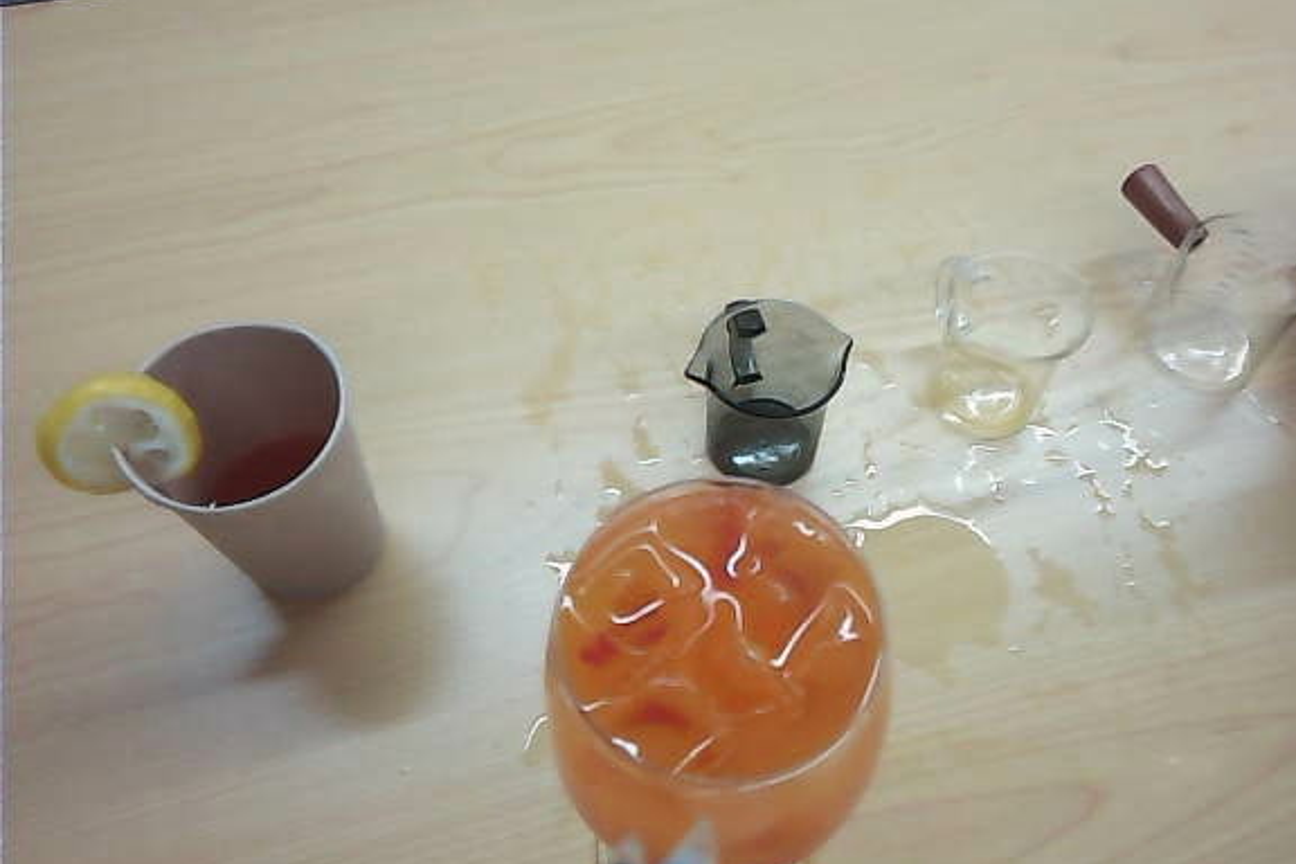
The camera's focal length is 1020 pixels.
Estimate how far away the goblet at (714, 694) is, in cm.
20.1
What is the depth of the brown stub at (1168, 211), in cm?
49.4
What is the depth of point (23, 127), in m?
0.53
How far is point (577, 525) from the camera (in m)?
0.43
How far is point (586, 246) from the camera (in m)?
0.51
